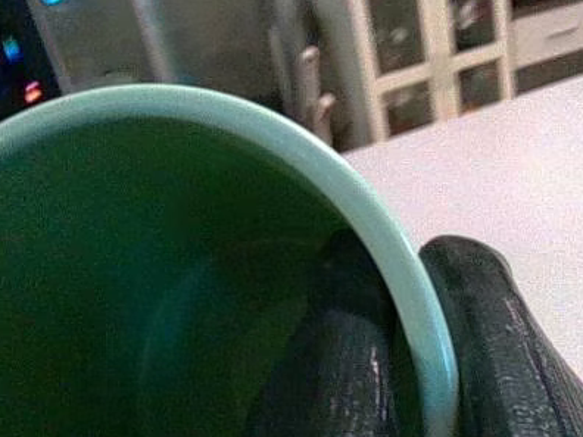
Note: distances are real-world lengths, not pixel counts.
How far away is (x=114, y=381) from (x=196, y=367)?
17mm

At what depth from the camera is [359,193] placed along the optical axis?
0.071 meters

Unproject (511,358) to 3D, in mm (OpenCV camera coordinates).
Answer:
(23, 15, 61)

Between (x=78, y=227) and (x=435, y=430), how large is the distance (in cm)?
6.9

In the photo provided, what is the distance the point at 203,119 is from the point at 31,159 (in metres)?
0.026

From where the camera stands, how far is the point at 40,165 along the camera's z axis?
87mm

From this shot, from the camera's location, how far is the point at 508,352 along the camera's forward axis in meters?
0.062

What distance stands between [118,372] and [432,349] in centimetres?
8.6

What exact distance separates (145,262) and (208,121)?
2.28 inches

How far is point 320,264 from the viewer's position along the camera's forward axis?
0.077 meters

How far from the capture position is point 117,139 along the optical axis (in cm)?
8.6

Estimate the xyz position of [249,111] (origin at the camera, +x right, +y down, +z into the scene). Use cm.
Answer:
(-0.5, -1.3, 7.5)

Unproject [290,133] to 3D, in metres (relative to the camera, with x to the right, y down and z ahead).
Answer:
(0.000, -0.010, 0.073)

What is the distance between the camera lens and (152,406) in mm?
135

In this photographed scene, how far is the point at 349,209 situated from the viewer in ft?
0.232

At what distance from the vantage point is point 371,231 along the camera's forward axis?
0.070 metres

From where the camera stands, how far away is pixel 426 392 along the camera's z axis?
0.214ft

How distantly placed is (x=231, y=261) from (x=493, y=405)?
0.086 metres
